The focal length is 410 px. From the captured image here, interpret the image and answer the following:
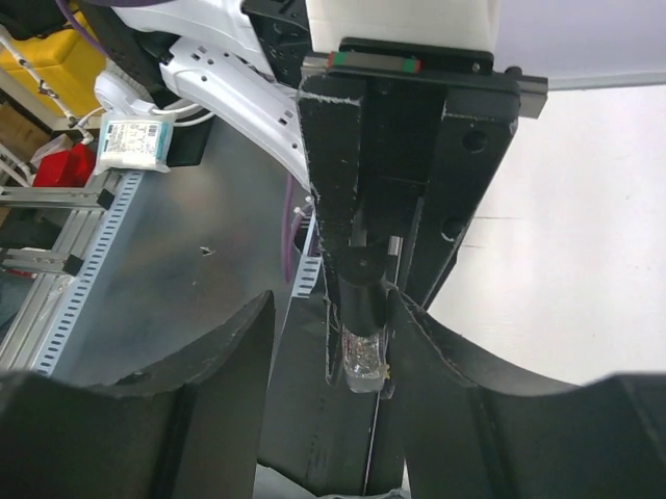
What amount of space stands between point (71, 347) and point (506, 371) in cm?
65.8

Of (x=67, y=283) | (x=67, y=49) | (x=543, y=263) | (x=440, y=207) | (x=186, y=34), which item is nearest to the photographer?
(x=440, y=207)

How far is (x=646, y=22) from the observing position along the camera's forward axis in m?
0.513

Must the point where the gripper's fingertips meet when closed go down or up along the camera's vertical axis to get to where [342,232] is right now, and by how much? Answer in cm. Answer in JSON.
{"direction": "up", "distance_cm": 2.6}

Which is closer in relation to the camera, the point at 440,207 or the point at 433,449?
the point at 433,449

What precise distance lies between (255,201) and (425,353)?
54.4 centimetres

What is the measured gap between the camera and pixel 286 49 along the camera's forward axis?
0.793 ft

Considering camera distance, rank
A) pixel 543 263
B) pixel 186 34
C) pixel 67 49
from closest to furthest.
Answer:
1. pixel 186 34
2. pixel 543 263
3. pixel 67 49

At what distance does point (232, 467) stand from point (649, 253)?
49.9 centimetres

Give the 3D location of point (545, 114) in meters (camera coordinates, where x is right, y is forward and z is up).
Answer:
(0.286, 0.544, 0.189)

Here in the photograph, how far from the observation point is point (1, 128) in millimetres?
2022

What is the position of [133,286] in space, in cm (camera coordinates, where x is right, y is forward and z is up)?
(-29.7, 59.9, -4.7)

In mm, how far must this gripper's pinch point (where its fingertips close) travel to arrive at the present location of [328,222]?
29

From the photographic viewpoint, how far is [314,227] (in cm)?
55.8

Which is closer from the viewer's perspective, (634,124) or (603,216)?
(603,216)

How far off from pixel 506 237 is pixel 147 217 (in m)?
0.537

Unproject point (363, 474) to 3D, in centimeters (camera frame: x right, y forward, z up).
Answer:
(3.0, 40.9, -22.3)

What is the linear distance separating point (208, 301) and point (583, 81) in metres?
0.602

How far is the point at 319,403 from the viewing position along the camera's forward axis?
449 millimetres

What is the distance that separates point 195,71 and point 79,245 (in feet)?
1.428

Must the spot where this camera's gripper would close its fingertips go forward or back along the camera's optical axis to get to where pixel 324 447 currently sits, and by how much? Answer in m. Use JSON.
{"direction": "forward", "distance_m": 0.279}

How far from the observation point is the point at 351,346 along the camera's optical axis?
145 mm

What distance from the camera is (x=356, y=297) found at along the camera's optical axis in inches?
5.02

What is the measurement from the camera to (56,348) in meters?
0.581

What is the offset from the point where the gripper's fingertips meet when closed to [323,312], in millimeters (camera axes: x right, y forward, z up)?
(-12, 348, -53)

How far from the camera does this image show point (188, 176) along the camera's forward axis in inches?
26.33

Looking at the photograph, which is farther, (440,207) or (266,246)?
(266,246)
